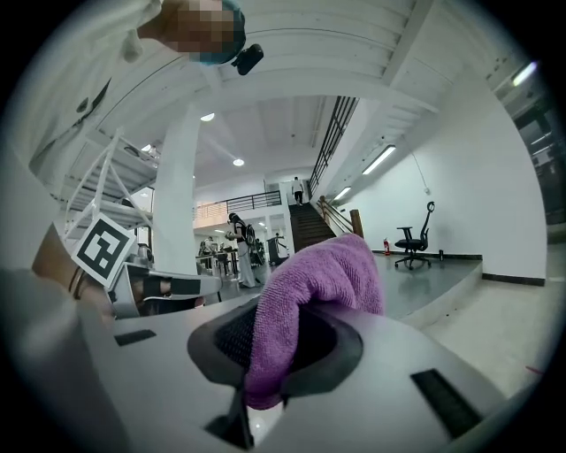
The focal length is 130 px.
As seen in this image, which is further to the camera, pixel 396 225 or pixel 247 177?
pixel 247 177

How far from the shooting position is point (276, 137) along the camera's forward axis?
5.72 meters

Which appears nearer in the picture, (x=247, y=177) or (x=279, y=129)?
(x=279, y=129)

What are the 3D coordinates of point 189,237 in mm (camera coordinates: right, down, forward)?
(-739, 65, 961)

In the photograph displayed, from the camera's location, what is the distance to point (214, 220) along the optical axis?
6.76 metres

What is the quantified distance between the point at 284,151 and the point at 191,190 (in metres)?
7.14

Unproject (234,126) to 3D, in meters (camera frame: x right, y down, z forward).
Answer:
(-1.914, -4.321, 4.584)

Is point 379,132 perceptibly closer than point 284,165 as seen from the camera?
Yes

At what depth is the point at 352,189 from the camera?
4.53 m

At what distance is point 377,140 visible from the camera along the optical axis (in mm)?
2088

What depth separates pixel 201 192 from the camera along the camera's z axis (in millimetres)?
7187

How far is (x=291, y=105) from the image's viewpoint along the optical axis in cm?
407.7

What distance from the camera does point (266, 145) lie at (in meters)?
6.17

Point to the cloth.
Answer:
(311,297)

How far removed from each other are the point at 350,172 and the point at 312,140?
160.16 inches

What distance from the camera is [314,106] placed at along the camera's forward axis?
4.17 meters

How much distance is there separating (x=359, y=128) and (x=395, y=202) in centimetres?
200.6

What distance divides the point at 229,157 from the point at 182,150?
21.125 feet
